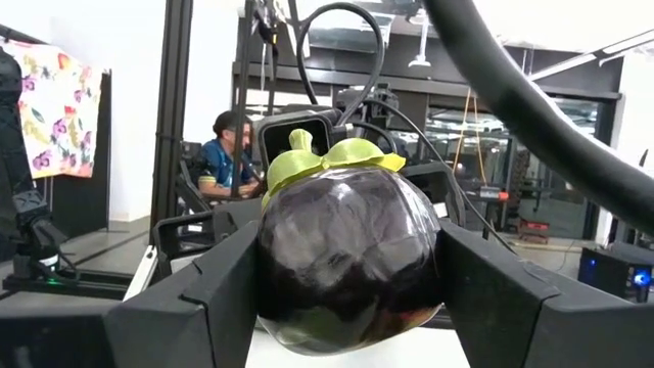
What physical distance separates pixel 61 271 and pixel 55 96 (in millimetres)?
2900

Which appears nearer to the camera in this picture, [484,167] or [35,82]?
[35,82]

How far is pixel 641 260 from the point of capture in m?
2.635

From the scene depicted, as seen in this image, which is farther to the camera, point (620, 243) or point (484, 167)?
point (484, 167)

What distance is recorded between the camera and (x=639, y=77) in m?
4.201

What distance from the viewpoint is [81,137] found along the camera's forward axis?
304.8cm

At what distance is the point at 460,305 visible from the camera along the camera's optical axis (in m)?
0.087

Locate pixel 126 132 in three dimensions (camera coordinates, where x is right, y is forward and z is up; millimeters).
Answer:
(-2139, 3559, 523)

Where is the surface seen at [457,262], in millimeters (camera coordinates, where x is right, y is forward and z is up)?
(35, 87, -21)

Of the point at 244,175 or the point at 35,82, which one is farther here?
the point at 35,82

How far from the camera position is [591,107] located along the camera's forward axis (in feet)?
15.069

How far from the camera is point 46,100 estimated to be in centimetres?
266.7

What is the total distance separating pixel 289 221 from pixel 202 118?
3.807m

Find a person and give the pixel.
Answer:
[227, 153]

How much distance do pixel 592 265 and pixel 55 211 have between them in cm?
474.0

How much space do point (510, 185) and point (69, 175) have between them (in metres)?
5.106

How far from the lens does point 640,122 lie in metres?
4.178

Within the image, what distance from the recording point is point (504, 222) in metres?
4.585
